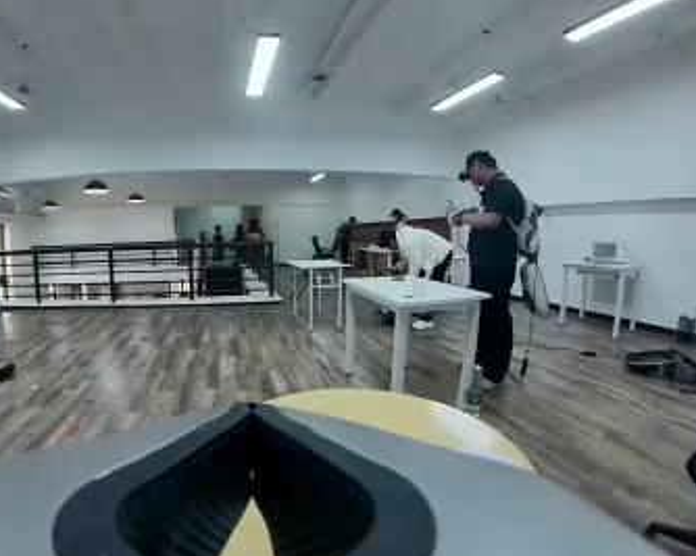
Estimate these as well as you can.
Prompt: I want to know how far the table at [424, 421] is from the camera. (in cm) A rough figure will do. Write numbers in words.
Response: Sixty-eight centimetres.

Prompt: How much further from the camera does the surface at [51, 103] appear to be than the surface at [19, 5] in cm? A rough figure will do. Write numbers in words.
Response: One hundred fifty-four centimetres.

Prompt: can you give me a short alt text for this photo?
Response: people working at white tables in a bright, open room

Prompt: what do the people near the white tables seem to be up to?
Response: working with some equipment

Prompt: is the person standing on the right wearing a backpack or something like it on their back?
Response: yes, there's a pack-like thing on their back.

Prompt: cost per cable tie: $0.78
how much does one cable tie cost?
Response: $0.78

